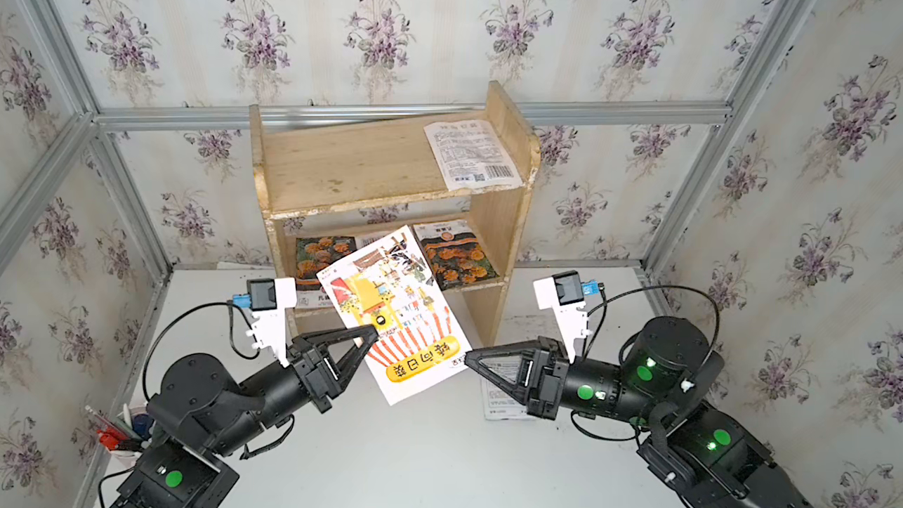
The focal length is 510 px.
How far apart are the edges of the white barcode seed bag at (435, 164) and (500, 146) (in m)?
0.11
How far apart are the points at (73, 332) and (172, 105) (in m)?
0.46
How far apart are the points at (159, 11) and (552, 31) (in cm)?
65.9
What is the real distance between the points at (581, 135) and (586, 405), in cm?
70.9
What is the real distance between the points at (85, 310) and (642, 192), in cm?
117.0
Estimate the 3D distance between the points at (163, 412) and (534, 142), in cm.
59.0
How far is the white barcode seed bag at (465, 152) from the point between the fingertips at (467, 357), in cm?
36.4
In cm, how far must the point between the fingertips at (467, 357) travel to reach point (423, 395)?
6.6
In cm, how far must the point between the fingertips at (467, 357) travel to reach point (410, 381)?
6.9
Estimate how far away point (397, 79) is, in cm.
94.3
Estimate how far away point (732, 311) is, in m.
1.02
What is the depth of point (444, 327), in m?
0.57
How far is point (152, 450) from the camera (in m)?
0.50
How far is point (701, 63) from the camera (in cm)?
92.5
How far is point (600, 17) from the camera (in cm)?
86.6
